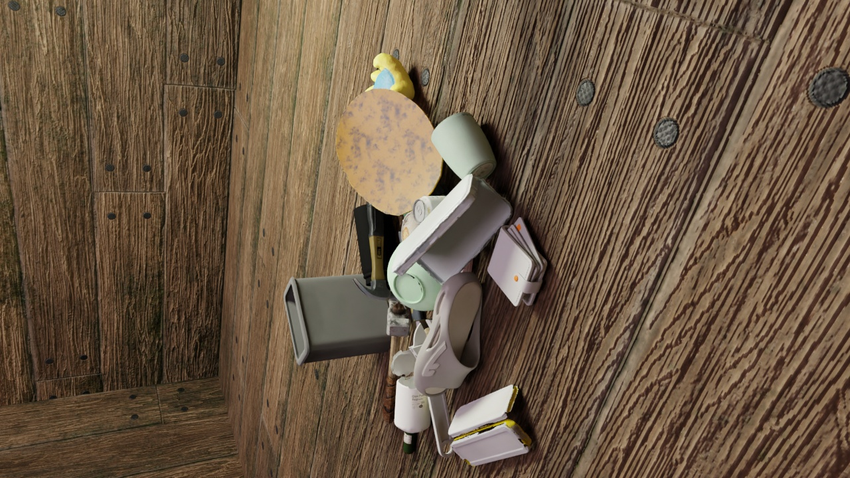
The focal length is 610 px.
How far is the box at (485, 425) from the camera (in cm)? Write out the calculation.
Edge pixels: (451, 450), (525, 432)
Actual size across the line of sight ≈ 13.3 cm
Size in the image = √((525 − 451)² + (450 − 432)²) = 76 px
Depth = focal length × actual size ÷ size in the image = 610 × 13.3 ÷ 76 = 106.8 cm
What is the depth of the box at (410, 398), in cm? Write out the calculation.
Edge pixels: (405, 350), (414, 433)
Actual size across the line of sight ≈ 17.4 cm
Size in the image = √((414 − 405)² + (433 − 350)²) = 83 px
Depth = focal length × actual size ÷ size in the image = 610 × 17.4 ÷ 83 = 127.9 cm
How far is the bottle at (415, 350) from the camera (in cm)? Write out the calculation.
Edge pixels: (419, 321), (418, 406)
Actual size across the line of sight ≈ 17.3 cm
Size in the image = √((419 − 418)² + (406 − 321)²) = 85 px
Depth = focal length × actual size ÷ size in the image = 610 × 17.3 ÷ 85 = 124.2 cm
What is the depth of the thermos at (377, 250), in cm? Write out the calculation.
Edge pixels: (370, 204), (384, 297)
Actual size across the line of sight ≈ 21.4 cm
Size in the image = √((384 − 370)² + (297 − 204)²) = 94 px
Depth = focal length × actual size ÷ size in the image = 610 × 21.4 ÷ 94 = 138.9 cm
